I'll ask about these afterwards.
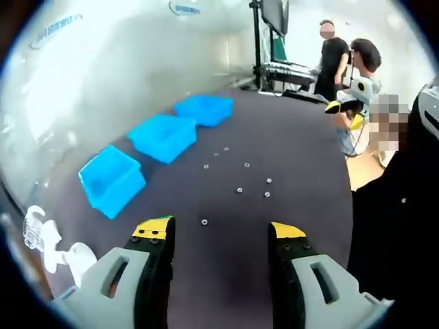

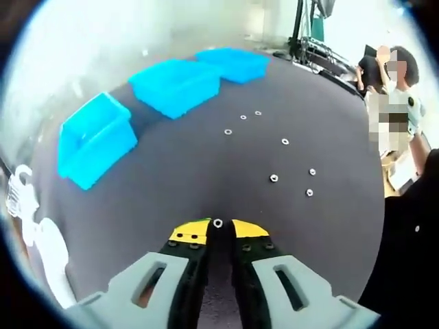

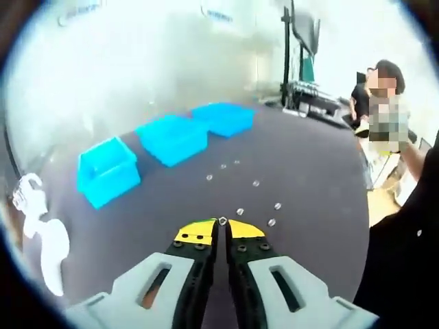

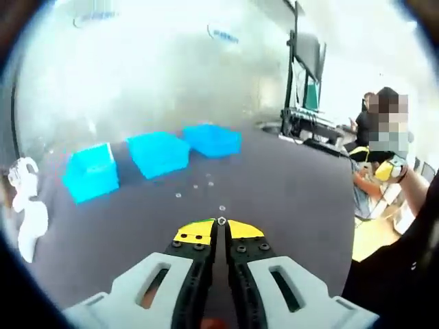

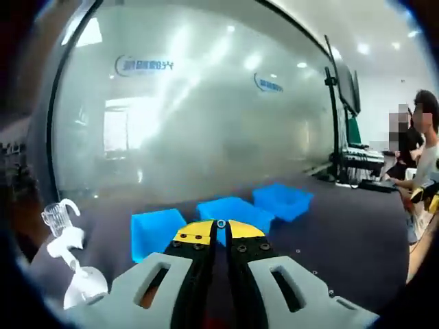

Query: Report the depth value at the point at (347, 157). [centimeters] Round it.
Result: 55
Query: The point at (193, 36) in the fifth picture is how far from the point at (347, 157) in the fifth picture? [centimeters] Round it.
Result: 96
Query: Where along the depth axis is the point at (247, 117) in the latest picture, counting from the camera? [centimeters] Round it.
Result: 64
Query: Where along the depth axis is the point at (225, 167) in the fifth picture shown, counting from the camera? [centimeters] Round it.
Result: 61
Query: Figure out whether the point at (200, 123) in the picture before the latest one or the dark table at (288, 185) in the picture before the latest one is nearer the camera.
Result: dark table at (288, 185) in the picture before the latest one
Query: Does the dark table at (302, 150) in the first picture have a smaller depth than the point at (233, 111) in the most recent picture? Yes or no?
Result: Yes.
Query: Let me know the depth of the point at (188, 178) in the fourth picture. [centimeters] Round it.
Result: 29
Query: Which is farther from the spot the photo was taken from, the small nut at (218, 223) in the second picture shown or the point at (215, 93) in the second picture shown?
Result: point at (215, 93) in the second picture shown
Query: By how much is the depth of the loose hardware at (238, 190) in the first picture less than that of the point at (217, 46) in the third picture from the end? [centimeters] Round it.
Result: 34
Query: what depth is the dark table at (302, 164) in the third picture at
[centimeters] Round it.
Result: 28
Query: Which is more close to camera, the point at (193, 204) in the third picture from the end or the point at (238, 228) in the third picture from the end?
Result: point at (238, 228) in the third picture from the end
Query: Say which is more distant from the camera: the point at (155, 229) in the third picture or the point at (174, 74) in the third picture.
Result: point at (174, 74) in the third picture
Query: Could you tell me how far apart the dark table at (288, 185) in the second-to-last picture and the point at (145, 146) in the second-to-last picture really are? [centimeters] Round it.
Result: 39
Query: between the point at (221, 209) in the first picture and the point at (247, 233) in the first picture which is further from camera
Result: point at (221, 209) in the first picture
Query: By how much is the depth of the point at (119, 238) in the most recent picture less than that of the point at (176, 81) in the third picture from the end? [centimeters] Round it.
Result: 28
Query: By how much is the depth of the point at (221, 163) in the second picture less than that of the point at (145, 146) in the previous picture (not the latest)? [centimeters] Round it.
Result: 21
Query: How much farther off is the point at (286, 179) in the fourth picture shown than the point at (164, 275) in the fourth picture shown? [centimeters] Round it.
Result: 26
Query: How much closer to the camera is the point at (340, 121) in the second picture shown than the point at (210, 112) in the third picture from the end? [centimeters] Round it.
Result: 25
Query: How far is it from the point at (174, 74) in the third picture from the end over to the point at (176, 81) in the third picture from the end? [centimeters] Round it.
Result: 3
